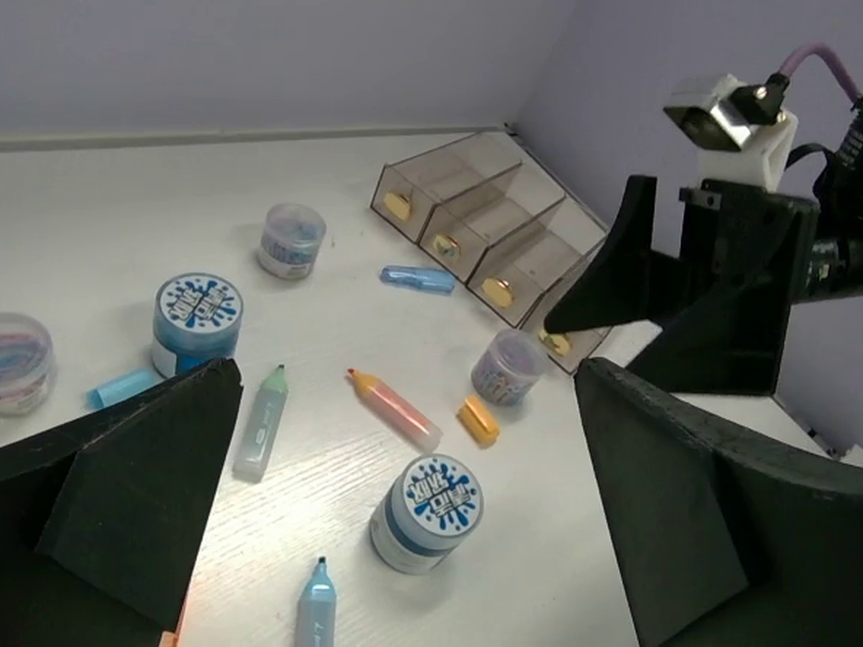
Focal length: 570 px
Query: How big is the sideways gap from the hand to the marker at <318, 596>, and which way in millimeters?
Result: 66 left
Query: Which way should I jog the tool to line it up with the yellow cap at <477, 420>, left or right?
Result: right
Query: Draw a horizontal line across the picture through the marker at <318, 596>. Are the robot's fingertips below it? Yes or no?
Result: no
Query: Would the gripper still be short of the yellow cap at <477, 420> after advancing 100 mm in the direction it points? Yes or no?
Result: yes
